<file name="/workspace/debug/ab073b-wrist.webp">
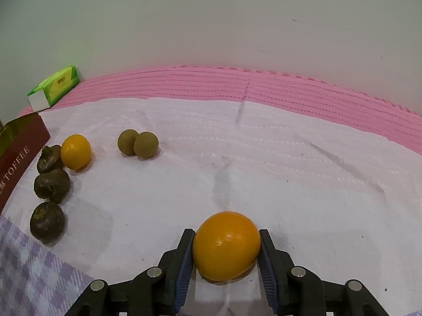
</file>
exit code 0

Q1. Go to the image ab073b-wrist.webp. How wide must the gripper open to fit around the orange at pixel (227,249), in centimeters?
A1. 3.7 centimeters

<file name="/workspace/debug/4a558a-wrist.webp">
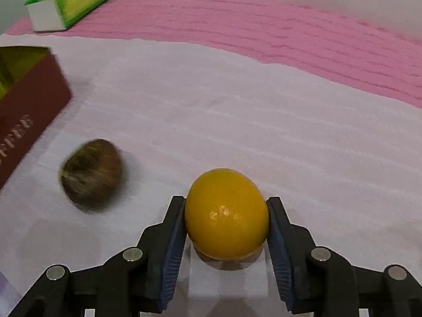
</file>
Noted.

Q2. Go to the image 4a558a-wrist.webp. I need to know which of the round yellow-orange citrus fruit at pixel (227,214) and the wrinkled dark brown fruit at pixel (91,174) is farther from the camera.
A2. The wrinkled dark brown fruit

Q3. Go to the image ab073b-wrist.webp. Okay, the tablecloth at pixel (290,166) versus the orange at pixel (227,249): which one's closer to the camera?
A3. The orange

